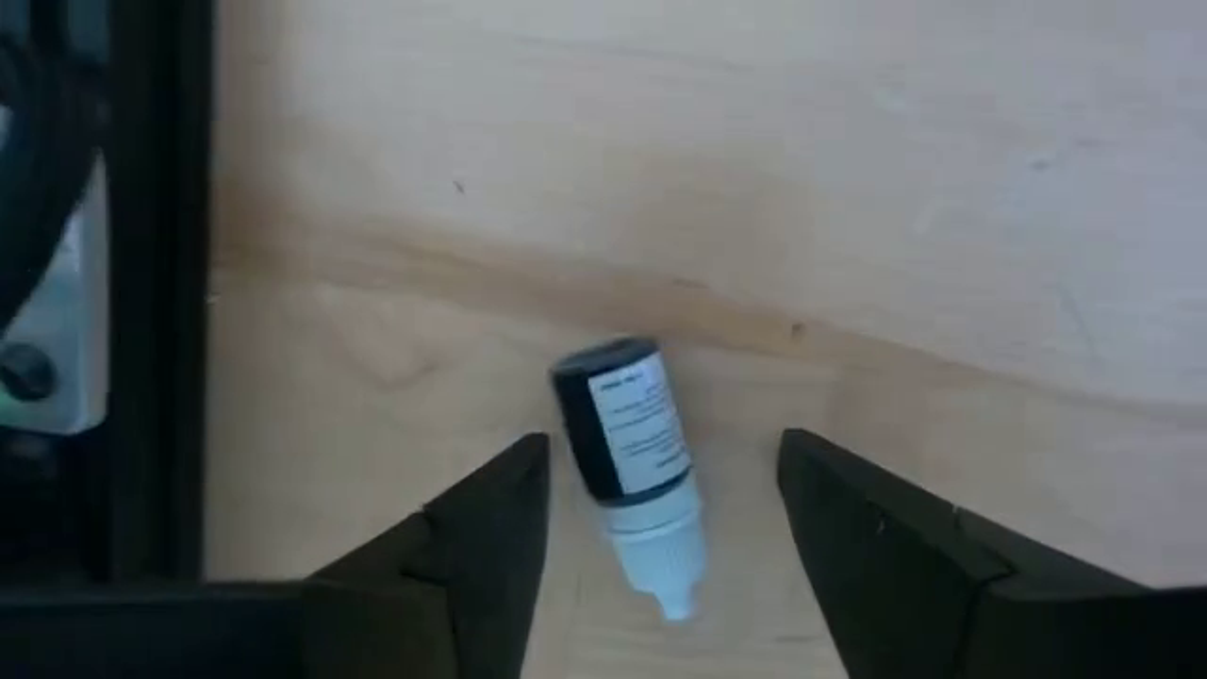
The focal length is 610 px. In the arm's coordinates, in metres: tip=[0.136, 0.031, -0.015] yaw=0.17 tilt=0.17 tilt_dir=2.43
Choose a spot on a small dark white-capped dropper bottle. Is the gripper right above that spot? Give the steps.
Small dark white-capped dropper bottle: pixel (632, 470)
Spot straight below the gripper: (665, 452)
Gap right in the image: about -0.004 m
Gap up in the image: about 0.004 m
Image right, in the arm's axes = (cos(yaw), sin(yaw)) = (cos(0.17), sin(0.17)) = (0.986, 0.169)
Image up, in the arm's axes = (-sin(yaw), cos(yaw)) = (-0.169, 0.986)
Move = gap right * image right + gap up * image up = -0.004 * (0.986, 0.169) + 0.004 * (-0.169, 0.986) = (-0.005, 0.003) m
Target = tip + move = (0.136, 0.031) + (-0.005, 0.003) = (0.131, 0.034) m
Distance to move = sqrt((-0.005)^2 + 0.003^2) = 0.006 m
Lined up (within 0.02 m)? 0.006 < 0.02, so yes
